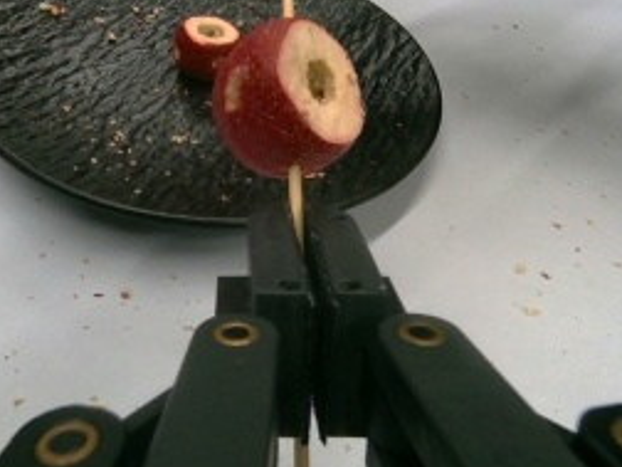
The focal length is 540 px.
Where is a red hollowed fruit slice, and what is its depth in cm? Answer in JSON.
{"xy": [287, 92], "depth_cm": 8.3}
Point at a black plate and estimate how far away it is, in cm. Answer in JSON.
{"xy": [80, 102], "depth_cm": 22.0}
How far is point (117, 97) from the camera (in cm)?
22.7
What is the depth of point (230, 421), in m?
0.056
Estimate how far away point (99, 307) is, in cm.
17.1
